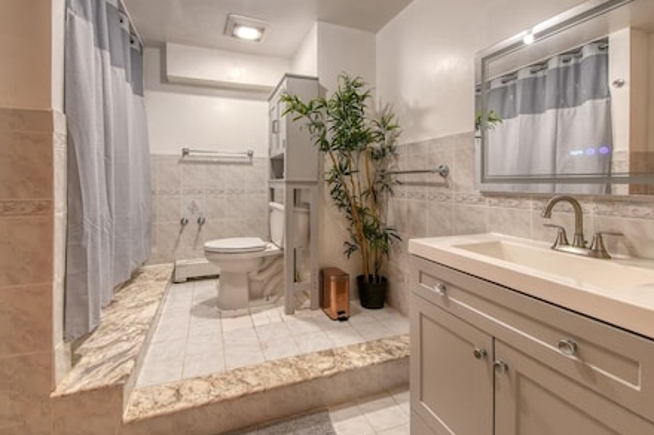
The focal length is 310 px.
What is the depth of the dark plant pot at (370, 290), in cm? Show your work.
Edge pixels: (371, 274), (371, 309)
Real size ~ 25.6 cm
Apparent size = 309 - 274 = 35 px
Depth = focal length * real size / apparent size = 310 * 25.6 / 35 = 226.7 cm
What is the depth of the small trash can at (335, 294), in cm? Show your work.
Edge pixels: (335, 267), (335, 320)
Real size ~ 36.0 cm
Apparent size = 320 - 267 = 53 px
Depth = focal length * real size / apparent size = 310 * 36.0 / 53 = 210.6 cm
